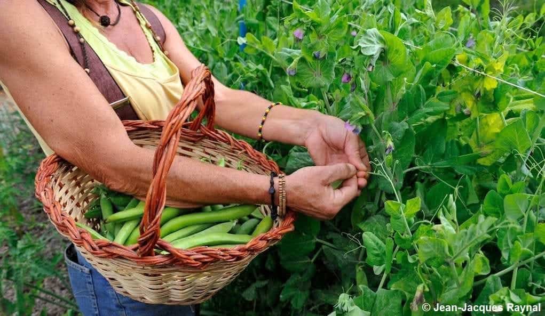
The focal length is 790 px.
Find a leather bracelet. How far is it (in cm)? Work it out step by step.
Location: (271, 193)
Opposite edges: (271, 172), (274, 219)
Apparent size = √((274 − 271)² + (219 − 172)²) = 47 px
Actual size ≈ 6.8 cm
Depth = focal length × actual size / apparent size = 790 × 6.8 / 47 = 114.3 cm
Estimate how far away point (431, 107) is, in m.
1.02
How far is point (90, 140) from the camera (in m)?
1.12
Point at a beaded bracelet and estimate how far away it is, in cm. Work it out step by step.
Location: (282, 194)
Opposite edges: (282, 173), (282, 216)
Apparent size = 216 − 173 = 43 px
Actual size ≈ 6.1 cm
Depth = focal length × actual size / apparent size = 790 × 6.1 / 43 = 112.1 cm
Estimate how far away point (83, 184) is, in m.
1.22
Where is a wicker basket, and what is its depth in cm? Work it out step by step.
Location: (142, 257)
Opposite edges: (99, 270), (231, 137)
Apparent size = √((231 − 99)² + (270 − 137)²) = 187 px
Actual size ≈ 25.2 cm
Depth = focal length × actual size / apparent size = 790 × 25.2 / 187 = 106.5 cm
